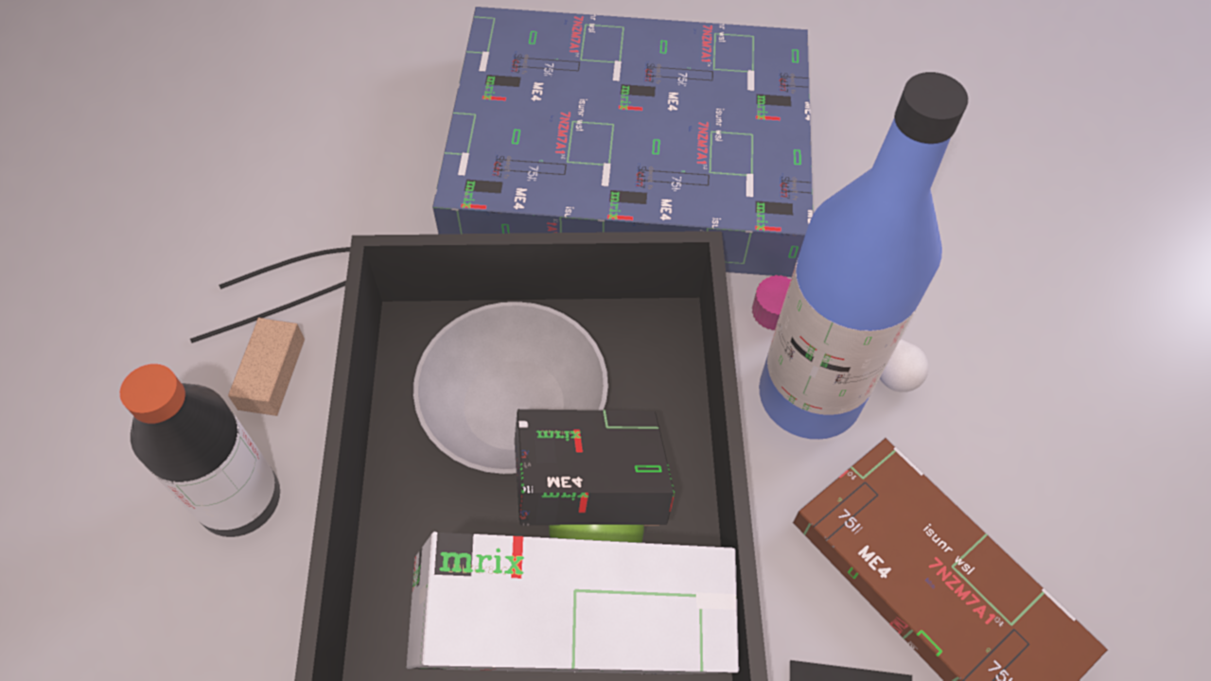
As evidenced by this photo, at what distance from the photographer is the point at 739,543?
23.11 inches

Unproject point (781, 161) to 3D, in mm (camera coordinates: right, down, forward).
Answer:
(135, -137, 760)

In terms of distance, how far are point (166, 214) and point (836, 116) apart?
0.563 metres

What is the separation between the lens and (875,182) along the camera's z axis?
510 millimetres

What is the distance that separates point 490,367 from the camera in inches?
28.41

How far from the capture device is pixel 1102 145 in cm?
84.8

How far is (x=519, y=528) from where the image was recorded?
665mm

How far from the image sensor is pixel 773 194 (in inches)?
29.26

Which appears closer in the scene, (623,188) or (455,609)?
(455,609)

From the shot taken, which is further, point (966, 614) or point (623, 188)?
point (623, 188)

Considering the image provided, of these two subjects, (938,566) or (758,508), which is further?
(758,508)

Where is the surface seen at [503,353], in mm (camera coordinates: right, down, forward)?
(-74, 9, 724)

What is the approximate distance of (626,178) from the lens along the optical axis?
0.749 metres

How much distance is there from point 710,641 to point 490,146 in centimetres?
42.0

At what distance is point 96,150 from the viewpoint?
2.716 feet

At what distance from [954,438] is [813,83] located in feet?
1.147

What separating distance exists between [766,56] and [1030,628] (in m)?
0.477
